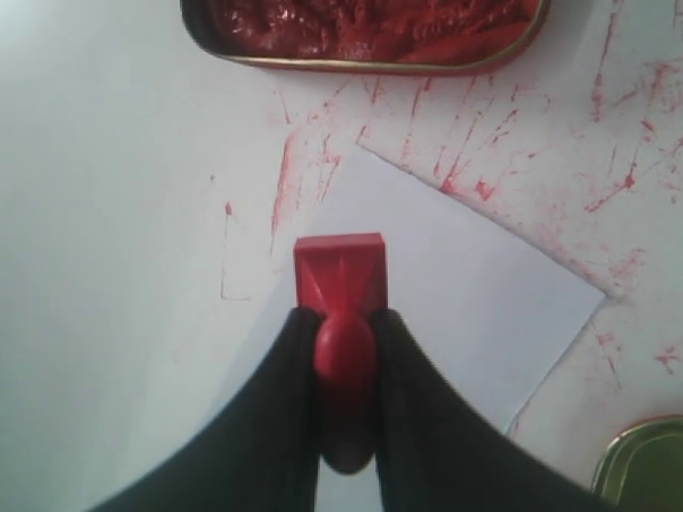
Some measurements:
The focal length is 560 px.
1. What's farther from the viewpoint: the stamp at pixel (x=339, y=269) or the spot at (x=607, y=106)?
The spot at (x=607, y=106), it's more distant.
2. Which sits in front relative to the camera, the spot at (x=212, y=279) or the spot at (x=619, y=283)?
It's the spot at (x=619, y=283).
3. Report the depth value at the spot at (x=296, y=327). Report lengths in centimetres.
10.6 cm.
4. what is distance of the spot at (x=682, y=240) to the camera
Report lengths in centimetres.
That's 17.5 cm.
